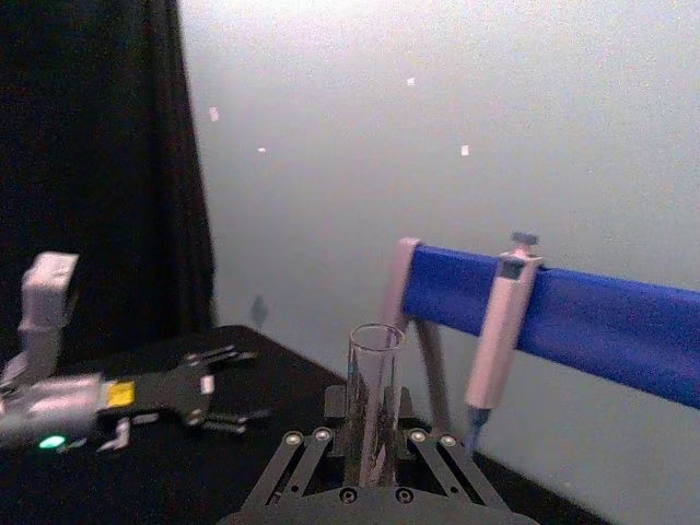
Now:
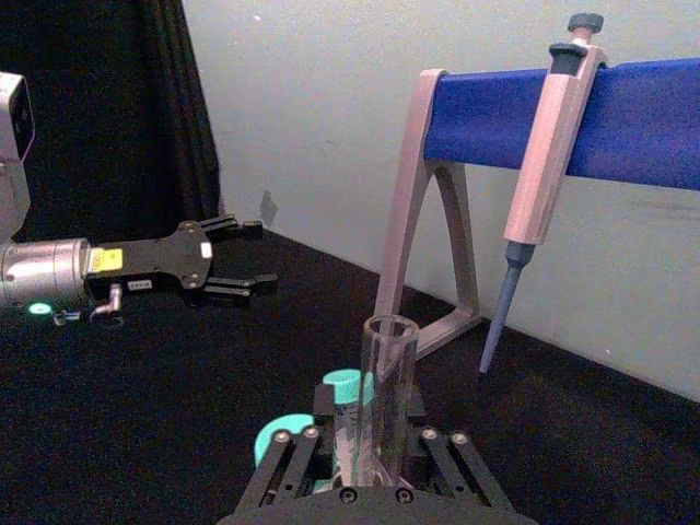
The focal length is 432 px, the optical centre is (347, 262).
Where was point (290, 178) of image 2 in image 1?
[281, 289]
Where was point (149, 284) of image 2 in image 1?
[154, 418]
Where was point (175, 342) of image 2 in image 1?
[165, 460]
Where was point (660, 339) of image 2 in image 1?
[610, 479]
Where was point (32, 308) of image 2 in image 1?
[43, 443]
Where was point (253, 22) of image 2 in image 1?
[258, 152]
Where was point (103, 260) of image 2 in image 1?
[115, 396]
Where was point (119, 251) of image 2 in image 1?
[130, 386]
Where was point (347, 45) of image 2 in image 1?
[339, 187]
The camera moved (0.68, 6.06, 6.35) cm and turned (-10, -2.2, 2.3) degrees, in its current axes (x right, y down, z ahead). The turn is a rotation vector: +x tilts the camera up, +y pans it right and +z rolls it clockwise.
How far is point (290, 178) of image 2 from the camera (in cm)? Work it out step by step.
In image 1: (281, 289)
Lens distortion: small
Without the rotation = (281, 289) rotated by (10, 2.2, -2.3) degrees = (297, 216)
Shift in y = 216 - 178 = 38 px
Pixels from centre = 216 - 262 = -46 px
Depth = (focal length * move down - pixels from centre * move ahead) / shift = (432 * 6.06 - (-46) * 6.35) / 38 = (2617.92 - (-292.1)) / 38 = 2910.02 / 38 = 76.6 cm
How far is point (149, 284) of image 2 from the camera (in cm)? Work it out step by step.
In image 1: (154, 418)
Lens distortion: small
Without the rotation = (154, 418) rotated by (10, 2.2, -2.3) degrees = (186, 342)
Shift in y = 342 - 284 = 58 px
Pixels from centre = 342 - 262 = 80 px
Depth = (focal length * move down - pixels from centre * move ahead) / shift = (432 * 6.06 - 80 * 6.35) / 58 = (2617.92 - 508) / 58 = 2109.92 / 58 = 36.4 cm
